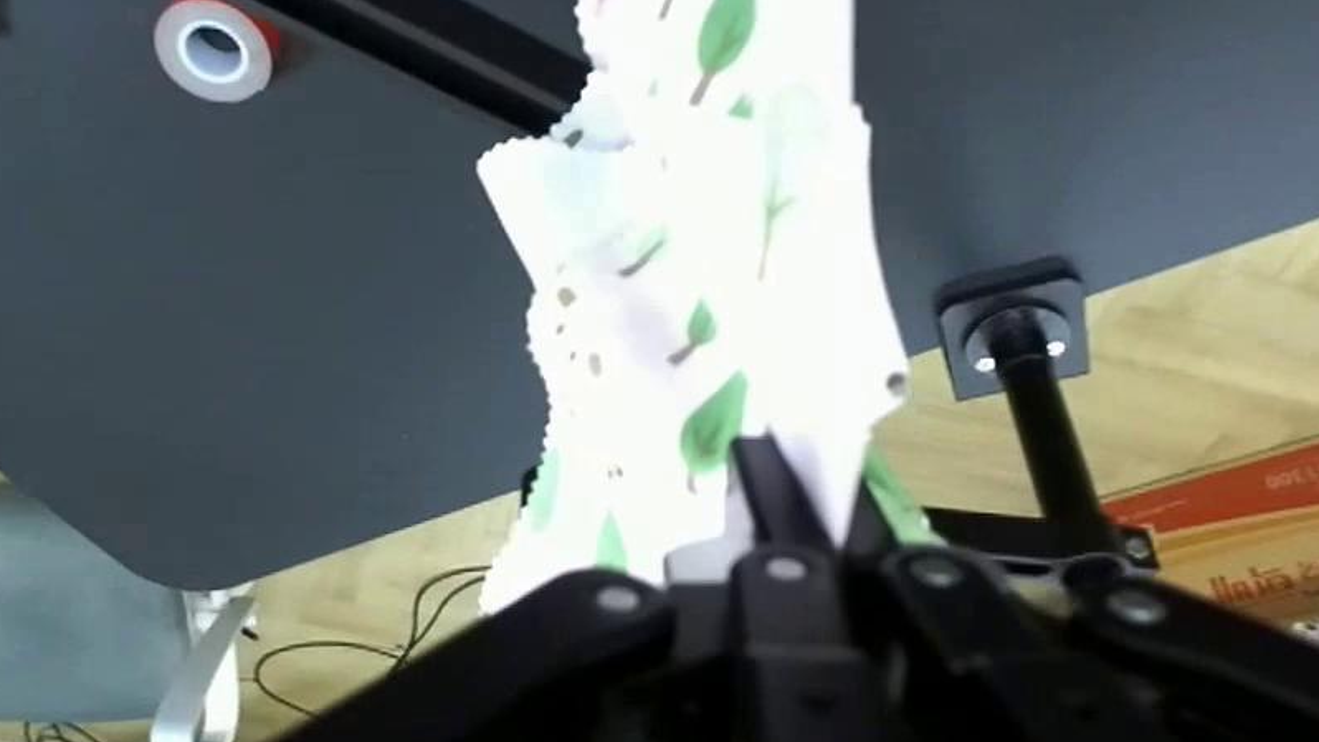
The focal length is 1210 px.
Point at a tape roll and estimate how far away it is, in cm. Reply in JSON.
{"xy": [214, 45], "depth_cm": 56.4}
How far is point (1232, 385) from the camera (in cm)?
177.3
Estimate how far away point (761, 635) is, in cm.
11.1
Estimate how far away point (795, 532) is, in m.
0.14
